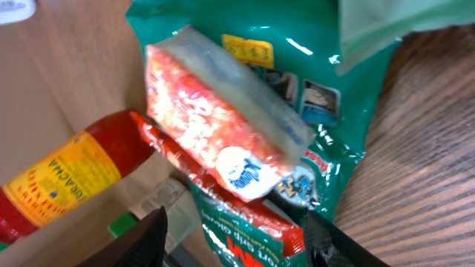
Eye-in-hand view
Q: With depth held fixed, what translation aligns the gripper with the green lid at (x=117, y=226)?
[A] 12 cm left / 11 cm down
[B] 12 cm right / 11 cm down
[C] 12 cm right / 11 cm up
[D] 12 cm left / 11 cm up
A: A
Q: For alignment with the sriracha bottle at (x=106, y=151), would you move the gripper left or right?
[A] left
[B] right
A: A
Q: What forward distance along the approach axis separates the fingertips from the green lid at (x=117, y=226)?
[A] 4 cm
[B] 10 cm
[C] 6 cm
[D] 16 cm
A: B
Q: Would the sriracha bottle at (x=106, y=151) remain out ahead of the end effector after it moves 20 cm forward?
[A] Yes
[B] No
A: B
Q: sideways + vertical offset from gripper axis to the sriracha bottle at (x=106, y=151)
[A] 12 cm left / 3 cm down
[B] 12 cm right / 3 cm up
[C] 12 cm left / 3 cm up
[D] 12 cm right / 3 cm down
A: A
